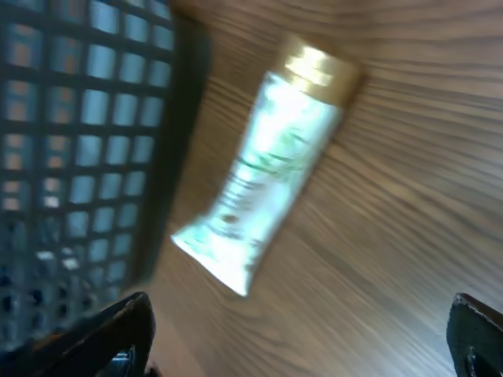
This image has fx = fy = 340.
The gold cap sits 14 cm from the gripper's fingertips.
